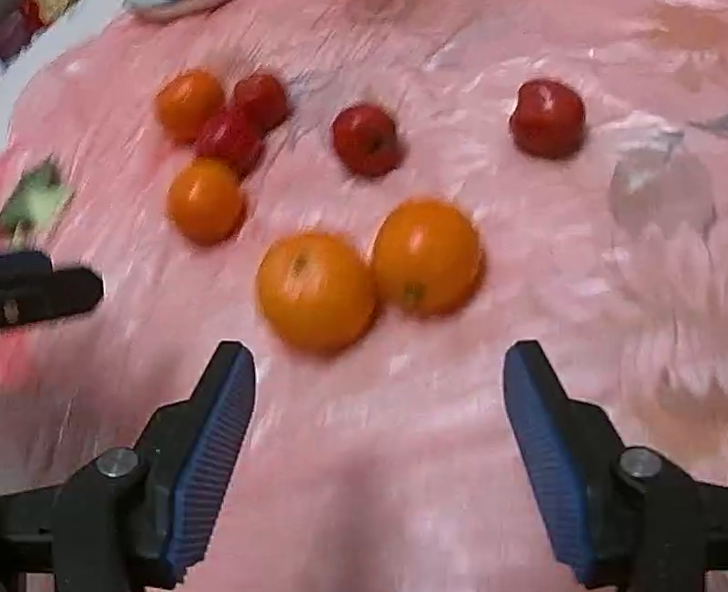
what is distance of the spot at x=452, y=136 to the camera
[inches]
9.8 inches

Range to the spot at x=87, y=268, in inches?
7.1 inches

Which of the spot at x=11, y=139 and the spot at x=104, y=14 is the camera farther from?
the spot at x=104, y=14

Give me the depth of the spot at x=458, y=230. [inches]
7.6 inches

How far does the camera sit from the spot at x=420, y=0, in inches?
12.6 inches

Tell me the distance from the viewpoint to the spot at x=501, y=301. [inches]
7.6 inches

I'm wondering how far the spot at x=501, y=301 is from the spot at x=458, y=230. [inches]
1.1 inches

Taking depth into account, what's the distance between the spot at x=452, y=136 and the spot at x=11, y=139, in inches?
13.7 inches

